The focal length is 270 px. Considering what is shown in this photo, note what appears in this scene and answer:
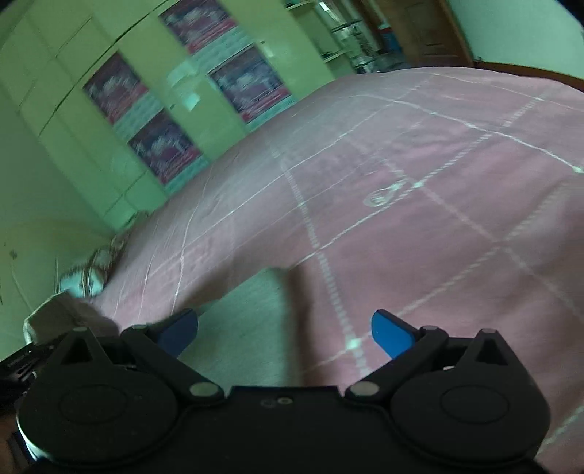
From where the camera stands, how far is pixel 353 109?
2.049 feet

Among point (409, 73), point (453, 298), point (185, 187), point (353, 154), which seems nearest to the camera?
point (453, 298)

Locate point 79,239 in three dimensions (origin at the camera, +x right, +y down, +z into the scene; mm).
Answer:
(-1403, -61, 1422)

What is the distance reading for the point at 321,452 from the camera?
3.9cm

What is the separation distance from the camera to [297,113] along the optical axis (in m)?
0.977

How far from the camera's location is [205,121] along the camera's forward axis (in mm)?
1653

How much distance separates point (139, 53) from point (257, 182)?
5.248 ft

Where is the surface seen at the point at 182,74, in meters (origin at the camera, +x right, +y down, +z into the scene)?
(-0.709, -1.156, 1.440)

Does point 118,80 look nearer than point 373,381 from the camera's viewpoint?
No

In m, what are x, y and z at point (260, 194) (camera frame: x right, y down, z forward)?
(-0.062, -0.118, 0.582)

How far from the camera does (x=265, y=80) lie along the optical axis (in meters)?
1.584

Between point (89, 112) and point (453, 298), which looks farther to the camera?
point (89, 112)

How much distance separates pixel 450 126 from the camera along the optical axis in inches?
13.05

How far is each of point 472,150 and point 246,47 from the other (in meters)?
1.752

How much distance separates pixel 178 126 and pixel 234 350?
5.882ft

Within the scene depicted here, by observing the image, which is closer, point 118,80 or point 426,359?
point 426,359

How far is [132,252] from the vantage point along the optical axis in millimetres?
992

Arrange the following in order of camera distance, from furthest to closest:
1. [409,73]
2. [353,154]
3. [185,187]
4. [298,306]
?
[185,187] → [409,73] → [353,154] → [298,306]

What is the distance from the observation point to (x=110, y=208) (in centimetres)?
179.1

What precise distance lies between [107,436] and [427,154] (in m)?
0.405

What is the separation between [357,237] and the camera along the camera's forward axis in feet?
0.993

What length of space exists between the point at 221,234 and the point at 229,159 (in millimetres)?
638

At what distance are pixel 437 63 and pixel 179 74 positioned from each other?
85.06 inches
